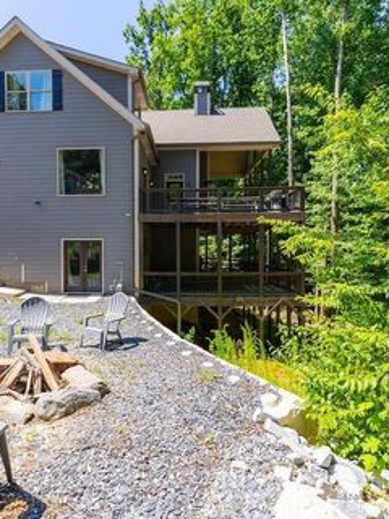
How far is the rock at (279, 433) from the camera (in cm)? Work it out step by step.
Opposite edges: (263, 425), (300, 442)
Physical size ≈ 40.4 cm
Size in pixels = √((300 - 263)² + (442 - 425)²) = 41 px
Focal length ≈ 420 px
Distance = focal length · physical size / size in pixels = 420 · 40.4 / 41 = 413.9 cm
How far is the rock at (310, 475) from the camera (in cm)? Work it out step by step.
Opposite edges: (297, 470), (329, 481)
Physical size ≈ 28.1 cm
Size in pixels = √((329 - 297)² + (481 - 470)²) = 34 px
Distance = focal length · physical size / size in pixels = 420 · 28.1 / 34 = 347.1 cm
